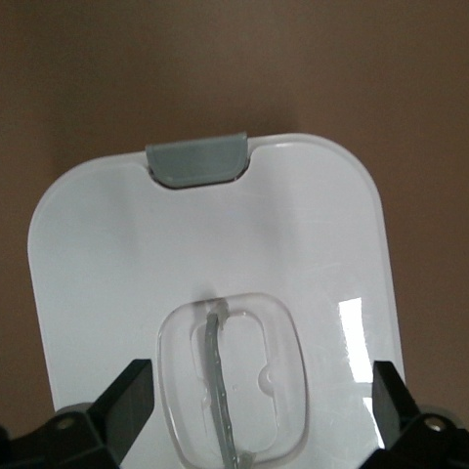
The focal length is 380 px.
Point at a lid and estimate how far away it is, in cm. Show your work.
Pixel: (134, 256)
Edges: (42, 335), (392, 292)
Span in the image = √((392 - 42)² + (335 - 292)²) = 353 px
Actual span ≈ 23.3 cm
Depth = focal length · actual span / span in the image = 380 · 23.3 / 353 = 25.1 cm
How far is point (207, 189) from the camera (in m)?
0.242
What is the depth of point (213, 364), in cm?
25.2
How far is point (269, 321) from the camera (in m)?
0.255
